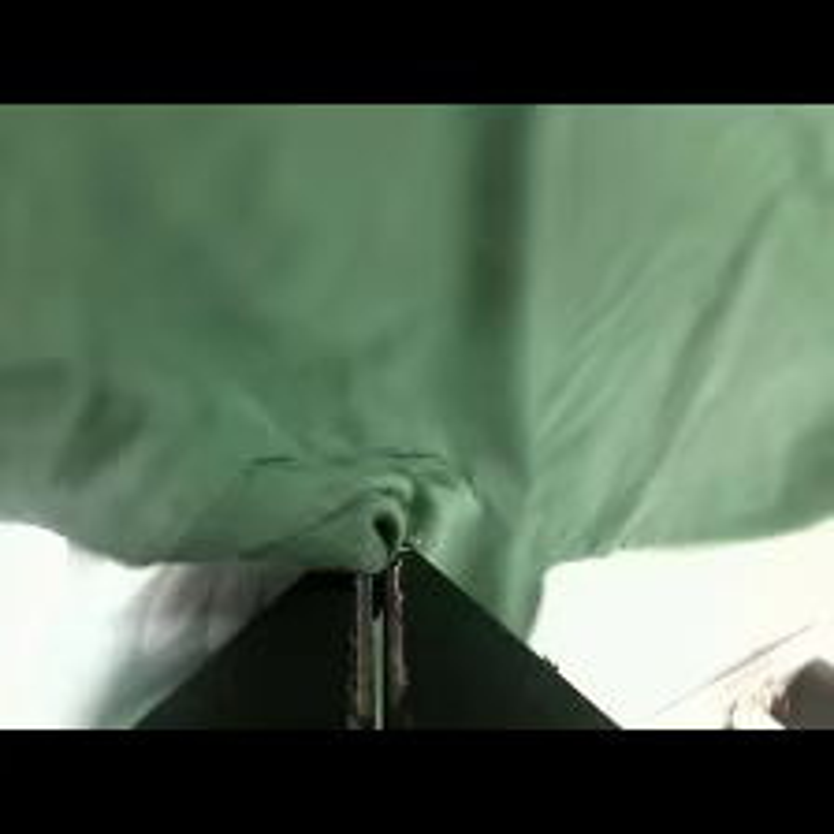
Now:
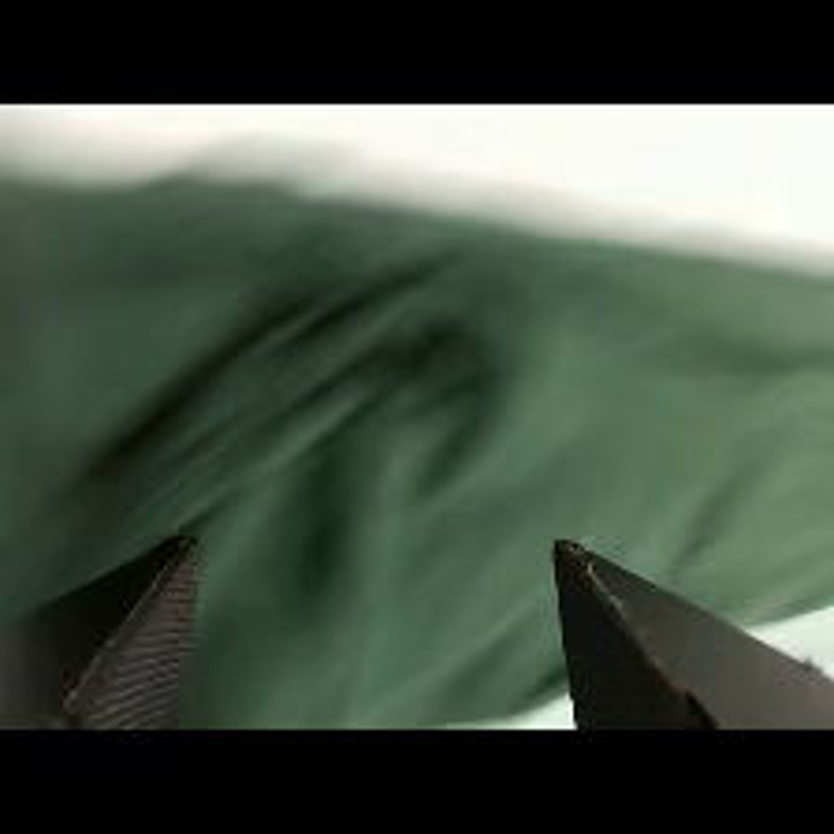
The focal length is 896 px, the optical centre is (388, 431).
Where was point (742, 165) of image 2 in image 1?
out of view
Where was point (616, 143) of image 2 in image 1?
out of view
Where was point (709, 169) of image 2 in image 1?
out of view
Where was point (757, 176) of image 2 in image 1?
out of view
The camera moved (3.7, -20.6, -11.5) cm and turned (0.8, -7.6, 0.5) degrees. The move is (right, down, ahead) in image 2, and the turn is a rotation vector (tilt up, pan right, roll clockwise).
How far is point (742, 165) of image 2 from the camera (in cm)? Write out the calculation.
Match in image 1: out of view, so can't triangulate
Depth by eye ≈ 29.8 cm
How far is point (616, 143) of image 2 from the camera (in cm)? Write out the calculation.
Match in image 1: out of view, so can't triangulate
Depth by eye ≈ 25.8 cm
